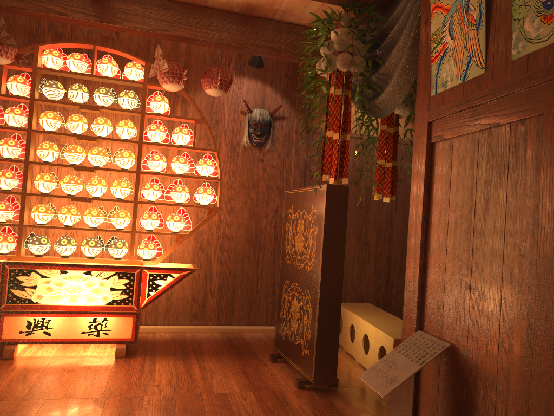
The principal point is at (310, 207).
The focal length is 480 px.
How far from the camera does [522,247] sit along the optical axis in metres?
1.60

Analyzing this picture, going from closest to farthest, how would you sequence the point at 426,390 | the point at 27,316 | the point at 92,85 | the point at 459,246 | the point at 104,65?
the point at 459,246 < the point at 426,390 < the point at 27,316 < the point at 104,65 < the point at 92,85

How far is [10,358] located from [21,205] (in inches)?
39.8

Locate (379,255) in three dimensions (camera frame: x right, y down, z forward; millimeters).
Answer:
(689, 473, 4775)

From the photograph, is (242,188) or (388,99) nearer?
(388,99)

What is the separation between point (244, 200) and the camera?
438 cm

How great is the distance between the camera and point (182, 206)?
361 centimetres

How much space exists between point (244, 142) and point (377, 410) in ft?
8.58

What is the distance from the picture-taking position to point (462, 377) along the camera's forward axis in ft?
6.07

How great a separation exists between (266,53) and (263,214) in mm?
1463

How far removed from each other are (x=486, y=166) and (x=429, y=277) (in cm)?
58

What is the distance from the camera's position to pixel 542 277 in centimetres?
149

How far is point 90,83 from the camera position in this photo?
4.01m

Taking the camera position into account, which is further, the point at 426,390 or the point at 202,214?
the point at 202,214

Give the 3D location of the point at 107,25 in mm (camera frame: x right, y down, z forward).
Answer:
(-1413, -1267, 3327)

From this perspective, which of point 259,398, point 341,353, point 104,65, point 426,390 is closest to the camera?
point 426,390

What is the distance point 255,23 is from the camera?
3.60 m

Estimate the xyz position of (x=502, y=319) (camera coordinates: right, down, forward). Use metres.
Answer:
(0.67, 0.39, 1.66)

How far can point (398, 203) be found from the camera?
4.84m

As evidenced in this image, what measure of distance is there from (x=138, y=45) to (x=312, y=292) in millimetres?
2714

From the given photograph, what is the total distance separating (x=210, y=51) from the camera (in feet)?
14.1

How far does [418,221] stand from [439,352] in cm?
59

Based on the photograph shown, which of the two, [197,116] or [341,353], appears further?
[197,116]
